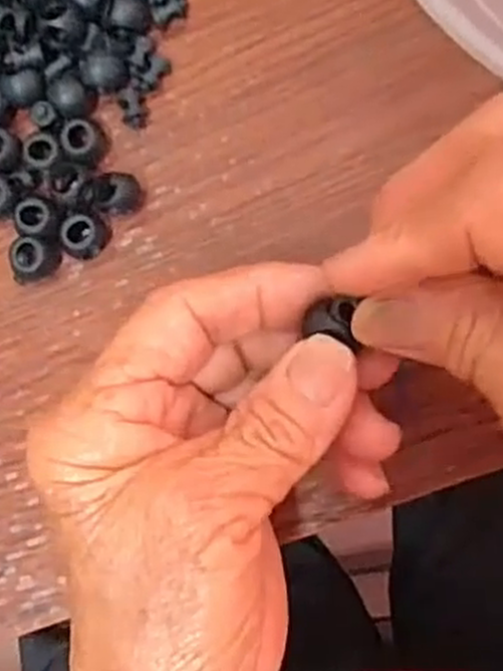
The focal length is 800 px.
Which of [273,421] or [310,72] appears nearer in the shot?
[273,421]

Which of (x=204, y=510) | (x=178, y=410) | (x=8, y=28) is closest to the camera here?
(x=204, y=510)

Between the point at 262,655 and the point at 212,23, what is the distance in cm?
20.5

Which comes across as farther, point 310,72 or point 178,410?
point 310,72

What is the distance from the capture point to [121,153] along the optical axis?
27.9 cm

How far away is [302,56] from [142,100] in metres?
0.057

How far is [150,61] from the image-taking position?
0.885 ft

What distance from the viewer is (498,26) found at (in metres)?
0.263

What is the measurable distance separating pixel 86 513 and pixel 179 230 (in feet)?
0.410

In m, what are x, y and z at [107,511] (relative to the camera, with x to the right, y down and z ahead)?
(-0.032, 0.039, 0.177)

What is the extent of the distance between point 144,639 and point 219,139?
6.67 inches

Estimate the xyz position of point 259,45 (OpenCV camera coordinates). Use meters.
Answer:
(0.003, -0.099, 0.277)

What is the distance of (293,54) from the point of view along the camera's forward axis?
27.5cm

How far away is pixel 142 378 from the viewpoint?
18.7 cm

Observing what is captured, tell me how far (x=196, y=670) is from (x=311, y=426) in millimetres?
60

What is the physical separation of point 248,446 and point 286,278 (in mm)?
43

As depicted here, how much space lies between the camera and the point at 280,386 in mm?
196

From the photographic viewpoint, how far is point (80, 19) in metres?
0.269

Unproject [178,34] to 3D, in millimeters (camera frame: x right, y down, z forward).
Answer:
(-26, -104, 280)

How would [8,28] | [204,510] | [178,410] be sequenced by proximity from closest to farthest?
[204,510]
[178,410]
[8,28]

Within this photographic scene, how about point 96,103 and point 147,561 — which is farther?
point 96,103

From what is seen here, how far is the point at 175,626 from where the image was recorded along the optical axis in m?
0.172

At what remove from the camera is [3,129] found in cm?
27.4
